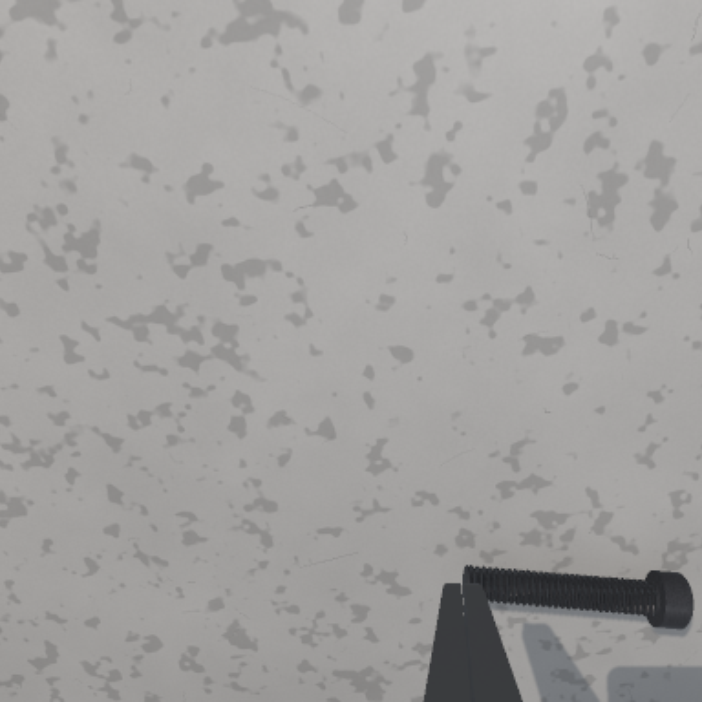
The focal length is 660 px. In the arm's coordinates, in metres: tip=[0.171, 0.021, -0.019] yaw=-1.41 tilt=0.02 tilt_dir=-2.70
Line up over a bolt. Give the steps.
Bolt: at (591, 591)
Going straight down, the gripper lands at: (450, 452)
Gap right in the picture ≈ 0.040 m
Gap up in the picture ≈ -0.040 m
Picture right, in the arm's axes = (cos(yaw), sin(yaw)) = (cos(-1.41), sin(-1.41)) = (0.160, -0.987)
Picture up, in the arm's axes = (-sin(yaw), cos(yaw)) = (0.987, 0.160)
Move = gap right × picture right + gap up × picture up = 0.040 × (0.160, -0.987) + (-0.040) × (0.987, 0.160) = (-0.033, -0.046) m
Target = tip + move = (0.171, 0.021) + (-0.033, -0.046) = (0.138, -0.025) m
Distance to move = √((-0.033)² + (-0.046)²) = 0.057 m
Already lined up (within 0.02 m)? 0.057 ≥ 0.02, so no
